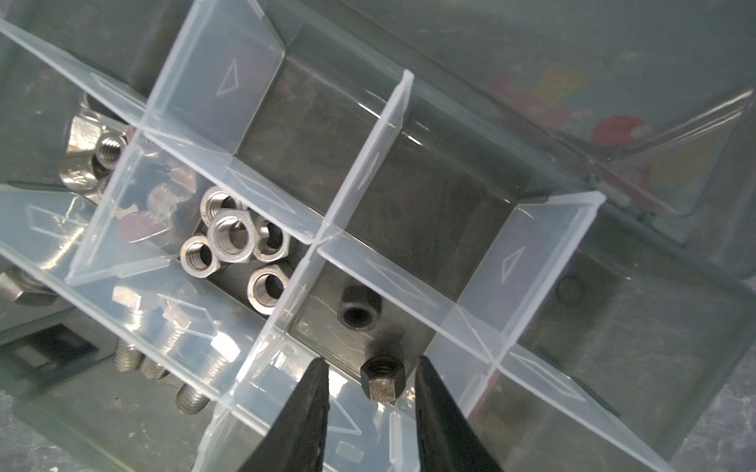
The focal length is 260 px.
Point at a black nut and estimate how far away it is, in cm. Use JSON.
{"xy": [360, 300], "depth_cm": 13.4}
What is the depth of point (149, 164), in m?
0.103
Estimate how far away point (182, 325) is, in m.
0.113
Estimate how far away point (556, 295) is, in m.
0.141
